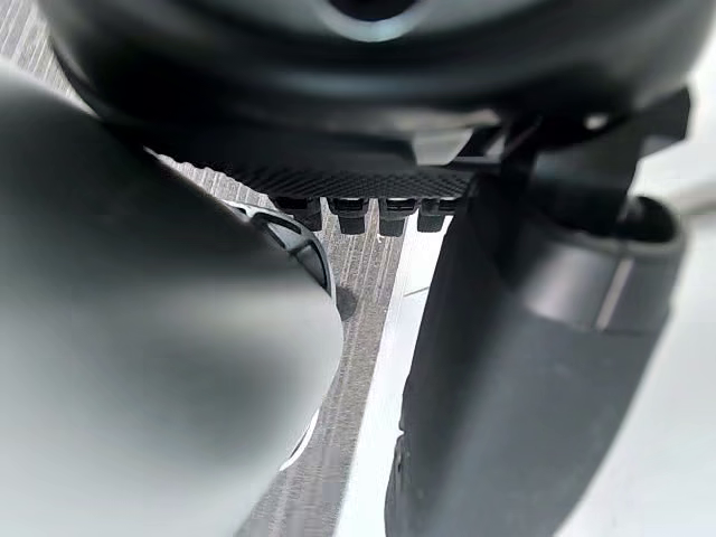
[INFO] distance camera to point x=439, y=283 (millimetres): 69
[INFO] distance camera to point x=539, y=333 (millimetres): 47
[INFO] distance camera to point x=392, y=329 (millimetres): 574
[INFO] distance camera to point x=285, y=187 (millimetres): 84
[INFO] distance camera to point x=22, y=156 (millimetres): 54
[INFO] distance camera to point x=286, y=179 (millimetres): 77
